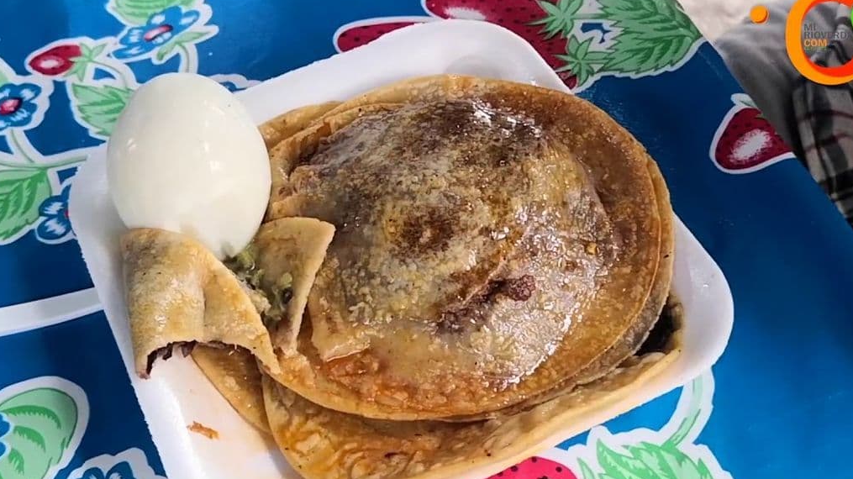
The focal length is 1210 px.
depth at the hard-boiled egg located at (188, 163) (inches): 13
